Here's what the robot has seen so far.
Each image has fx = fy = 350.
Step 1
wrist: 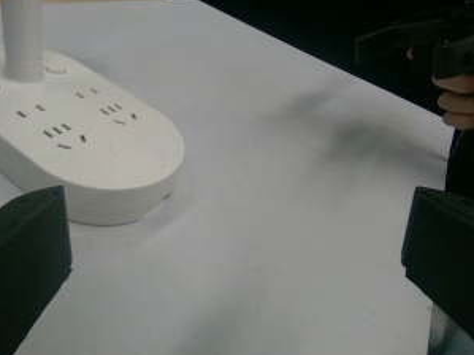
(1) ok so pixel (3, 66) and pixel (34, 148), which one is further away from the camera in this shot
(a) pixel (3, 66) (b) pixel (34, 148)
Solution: (a)
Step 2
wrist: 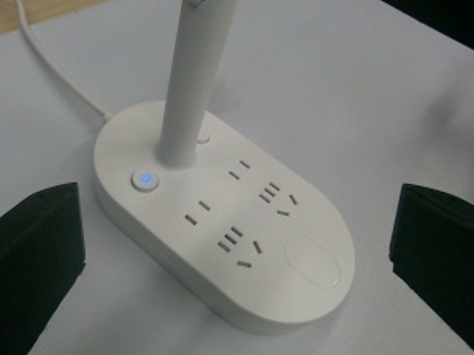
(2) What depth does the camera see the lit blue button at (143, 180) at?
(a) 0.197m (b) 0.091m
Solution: (a)
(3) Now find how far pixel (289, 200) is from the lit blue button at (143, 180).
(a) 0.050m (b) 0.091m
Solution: (b)
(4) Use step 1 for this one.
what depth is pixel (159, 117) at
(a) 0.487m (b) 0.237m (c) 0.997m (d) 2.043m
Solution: (b)
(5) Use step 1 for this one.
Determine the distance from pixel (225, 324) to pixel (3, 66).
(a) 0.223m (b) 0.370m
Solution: (a)
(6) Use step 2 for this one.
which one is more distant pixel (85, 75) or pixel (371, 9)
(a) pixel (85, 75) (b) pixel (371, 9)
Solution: (b)
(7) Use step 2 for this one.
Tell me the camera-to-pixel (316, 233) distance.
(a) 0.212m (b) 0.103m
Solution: (a)
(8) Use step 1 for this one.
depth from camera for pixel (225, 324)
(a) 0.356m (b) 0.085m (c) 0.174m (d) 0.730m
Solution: (c)
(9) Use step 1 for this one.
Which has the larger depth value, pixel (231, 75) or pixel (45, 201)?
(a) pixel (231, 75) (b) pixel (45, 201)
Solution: (a)
